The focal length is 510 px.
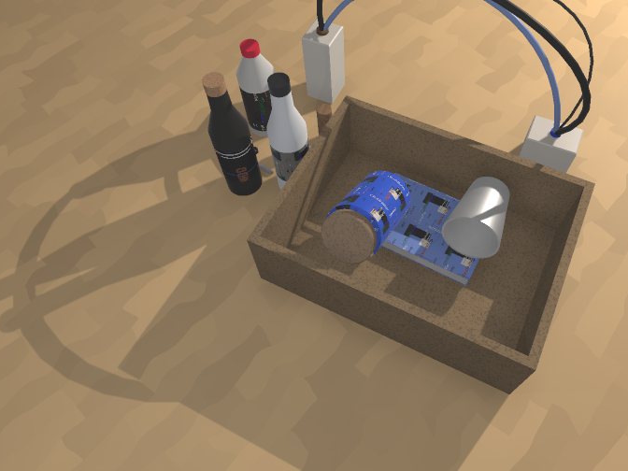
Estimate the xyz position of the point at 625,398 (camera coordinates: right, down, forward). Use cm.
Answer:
(42.5, 22.3, 66.9)

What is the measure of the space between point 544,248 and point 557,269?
0.156 meters

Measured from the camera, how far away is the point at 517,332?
72.5 centimetres

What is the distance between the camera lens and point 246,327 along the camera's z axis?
30.08 inches

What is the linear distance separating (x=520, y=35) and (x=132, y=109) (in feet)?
2.624

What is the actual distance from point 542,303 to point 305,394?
1.121 feet

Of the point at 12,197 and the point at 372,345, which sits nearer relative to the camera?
the point at 372,345

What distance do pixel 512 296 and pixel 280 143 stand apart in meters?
0.417

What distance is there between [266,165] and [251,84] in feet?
0.471

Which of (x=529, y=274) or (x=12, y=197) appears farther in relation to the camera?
(x=12, y=197)

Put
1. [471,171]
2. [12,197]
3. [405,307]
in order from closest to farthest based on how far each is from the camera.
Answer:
[405,307] → [471,171] → [12,197]

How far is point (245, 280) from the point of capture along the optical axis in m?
0.803

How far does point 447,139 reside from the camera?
0.770m

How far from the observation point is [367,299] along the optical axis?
0.660m

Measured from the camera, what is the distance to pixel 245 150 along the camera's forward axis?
0.797m

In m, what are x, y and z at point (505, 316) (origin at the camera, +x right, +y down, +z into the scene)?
(0.282, 0.120, 0.738)

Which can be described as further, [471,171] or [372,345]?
[471,171]

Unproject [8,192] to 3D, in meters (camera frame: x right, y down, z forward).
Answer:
(-0.526, -0.075, 0.924)

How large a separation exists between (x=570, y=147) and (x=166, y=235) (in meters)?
0.673

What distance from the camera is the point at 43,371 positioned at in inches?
29.70

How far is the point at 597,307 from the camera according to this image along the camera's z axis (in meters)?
0.737

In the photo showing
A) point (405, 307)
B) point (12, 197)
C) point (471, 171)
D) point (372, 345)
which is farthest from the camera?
point (12, 197)

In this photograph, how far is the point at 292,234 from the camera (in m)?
0.814
